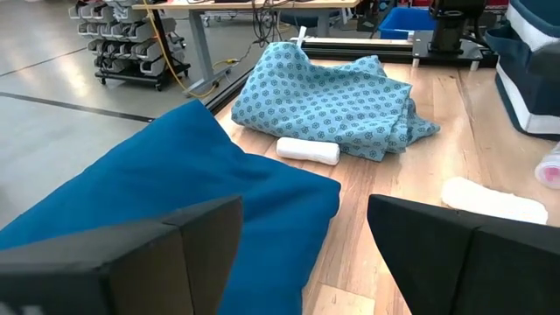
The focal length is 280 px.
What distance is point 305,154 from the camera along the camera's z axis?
0.349 m

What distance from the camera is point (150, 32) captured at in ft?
8.187

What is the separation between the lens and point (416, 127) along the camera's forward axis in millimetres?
378

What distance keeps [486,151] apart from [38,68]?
4695 mm

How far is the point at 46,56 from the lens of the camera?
3403mm

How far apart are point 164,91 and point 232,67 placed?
74.7 centimetres

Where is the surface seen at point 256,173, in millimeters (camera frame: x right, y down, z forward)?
(-24, 13, 272)

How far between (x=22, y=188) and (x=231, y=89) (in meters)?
1.907

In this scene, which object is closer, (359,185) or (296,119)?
(359,185)

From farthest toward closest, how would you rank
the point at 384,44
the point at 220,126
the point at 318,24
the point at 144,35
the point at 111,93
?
the point at 111,93 > the point at 144,35 > the point at 318,24 > the point at 384,44 > the point at 220,126

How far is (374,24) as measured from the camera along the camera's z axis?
1.774 meters

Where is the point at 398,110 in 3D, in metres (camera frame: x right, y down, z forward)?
(0.150, -0.063, 0.364)

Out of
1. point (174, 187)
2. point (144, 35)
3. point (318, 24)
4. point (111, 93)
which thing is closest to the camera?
point (174, 187)

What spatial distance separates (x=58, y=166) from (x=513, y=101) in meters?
2.312

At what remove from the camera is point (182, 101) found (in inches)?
97.20

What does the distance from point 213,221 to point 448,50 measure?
652mm

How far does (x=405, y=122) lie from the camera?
350mm

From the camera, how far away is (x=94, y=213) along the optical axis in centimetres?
22.2

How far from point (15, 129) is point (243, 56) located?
7.047 ft

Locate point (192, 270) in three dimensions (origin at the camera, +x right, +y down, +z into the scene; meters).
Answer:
(-0.021, 0.025, 0.064)

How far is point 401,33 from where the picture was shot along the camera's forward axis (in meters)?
1.600

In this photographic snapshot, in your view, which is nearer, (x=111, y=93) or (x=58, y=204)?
(x=58, y=204)

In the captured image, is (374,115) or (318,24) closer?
(374,115)
